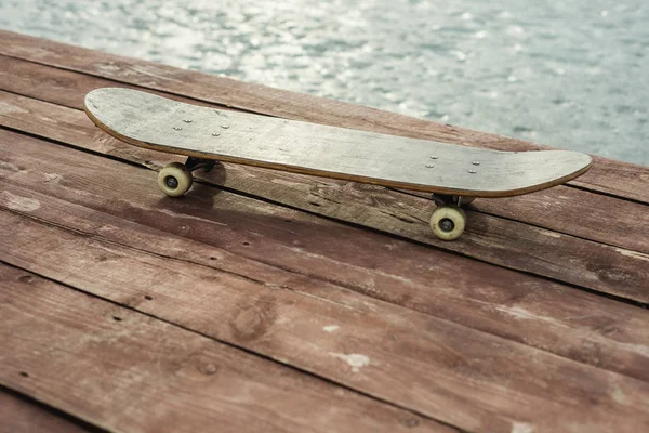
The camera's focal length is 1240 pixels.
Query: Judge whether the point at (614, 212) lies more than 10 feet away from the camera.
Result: no
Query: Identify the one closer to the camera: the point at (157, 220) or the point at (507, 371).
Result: the point at (507, 371)
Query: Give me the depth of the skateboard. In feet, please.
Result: 6 feet
